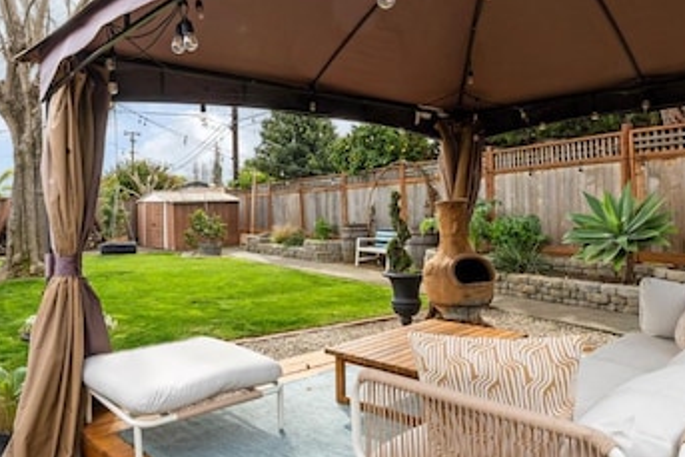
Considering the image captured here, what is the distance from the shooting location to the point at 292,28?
370 cm

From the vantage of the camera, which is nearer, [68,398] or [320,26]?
[68,398]

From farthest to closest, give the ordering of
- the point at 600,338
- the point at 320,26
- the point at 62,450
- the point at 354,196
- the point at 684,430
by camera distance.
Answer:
the point at 354,196, the point at 600,338, the point at 320,26, the point at 62,450, the point at 684,430

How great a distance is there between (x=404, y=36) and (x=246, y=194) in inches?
522

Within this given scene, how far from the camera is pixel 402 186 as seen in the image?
38.9 feet

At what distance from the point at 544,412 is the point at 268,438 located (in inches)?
71.0

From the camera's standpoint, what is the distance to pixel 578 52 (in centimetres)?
465

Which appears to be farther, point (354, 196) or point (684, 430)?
point (354, 196)

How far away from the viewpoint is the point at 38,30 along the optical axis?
893 cm

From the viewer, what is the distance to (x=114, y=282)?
376 inches

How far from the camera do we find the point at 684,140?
24.4 feet

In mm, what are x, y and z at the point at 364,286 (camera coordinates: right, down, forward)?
(309, 900, 9038)

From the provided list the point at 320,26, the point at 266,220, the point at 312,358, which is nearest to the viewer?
the point at 320,26

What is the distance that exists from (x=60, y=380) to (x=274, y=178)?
17484 millimetres

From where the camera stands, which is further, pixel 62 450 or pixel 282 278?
pixel 282 278

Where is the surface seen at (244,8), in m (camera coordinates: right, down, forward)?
(-0.59, -1.30, 3.31)

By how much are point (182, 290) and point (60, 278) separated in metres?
5.76

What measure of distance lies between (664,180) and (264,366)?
645cm

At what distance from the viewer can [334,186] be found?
13.7m

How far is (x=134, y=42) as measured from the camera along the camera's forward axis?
329 centimetres

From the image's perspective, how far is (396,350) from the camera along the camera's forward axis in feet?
11.1

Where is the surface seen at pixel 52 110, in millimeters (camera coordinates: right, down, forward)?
(-1622, -659, 3046)

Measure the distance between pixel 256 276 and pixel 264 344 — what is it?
15.6ft
